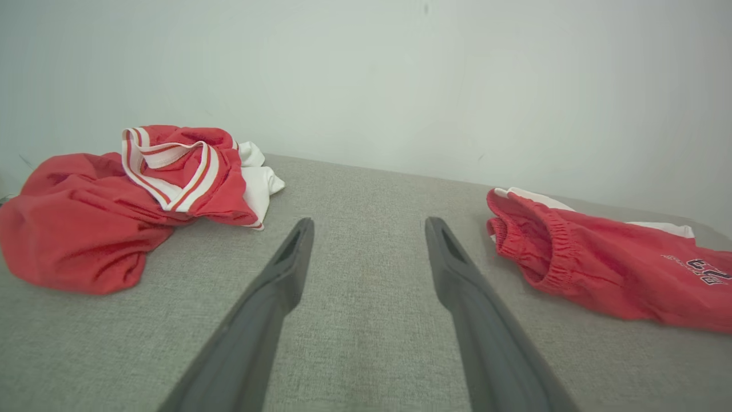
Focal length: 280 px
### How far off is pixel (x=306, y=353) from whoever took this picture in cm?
About 18.2 centimetres.

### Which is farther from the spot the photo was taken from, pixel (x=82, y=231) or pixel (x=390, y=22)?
Pixel (x=390, y=22).

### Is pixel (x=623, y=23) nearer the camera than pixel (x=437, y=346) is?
No.

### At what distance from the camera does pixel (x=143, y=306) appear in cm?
About 19.1 centimetres.

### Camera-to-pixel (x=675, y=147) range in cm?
About 58.8 centimetres.

